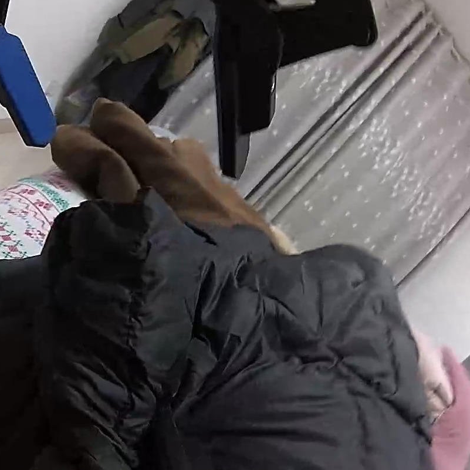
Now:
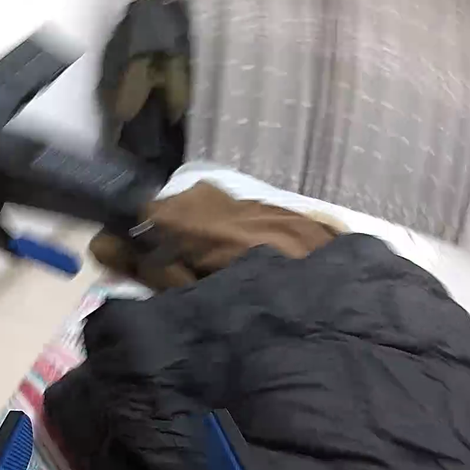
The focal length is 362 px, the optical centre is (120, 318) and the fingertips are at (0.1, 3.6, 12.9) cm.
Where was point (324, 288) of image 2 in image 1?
[339, 306]
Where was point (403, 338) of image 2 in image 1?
[401, 396]
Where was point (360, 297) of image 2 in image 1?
[372, 331]
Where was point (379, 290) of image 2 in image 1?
[386, 330]
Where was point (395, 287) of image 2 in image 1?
[395, 333]
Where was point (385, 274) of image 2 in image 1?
[391, 314]
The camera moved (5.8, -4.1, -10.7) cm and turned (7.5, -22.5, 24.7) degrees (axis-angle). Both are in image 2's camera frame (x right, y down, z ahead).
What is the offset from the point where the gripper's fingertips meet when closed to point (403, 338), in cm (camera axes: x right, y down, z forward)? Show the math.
Match in image 1: (401, 396)
Lens distortion: too large to triangulate
Depth ~ 19.8 cm
Right of the camera ~ 20.1 cm
Down from the camera ~ 1.4 cm
Offset = (right, down, depth) - fingertips = (20.1, 1.4, 19.8) - (0.1, 3.6, 12.9) = (20.0, -2.2, 6.9) cm
Between the fingers? no
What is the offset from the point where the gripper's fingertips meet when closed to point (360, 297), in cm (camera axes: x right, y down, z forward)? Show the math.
Match in image 1: (372, 331)
Lens distortion: too large to triangulate
Depth ~ 22.8 cm
Right of the camera ~ 18.0 cm
Down from the camera ~ -1.6 cm
Offset = (right, down, depth) - fingertips = (18.0, -1.6, 22.8) - (0.1, 3.6, 12.9) = (17.9, -5.2, 9.9) cm
Between the fingers? no
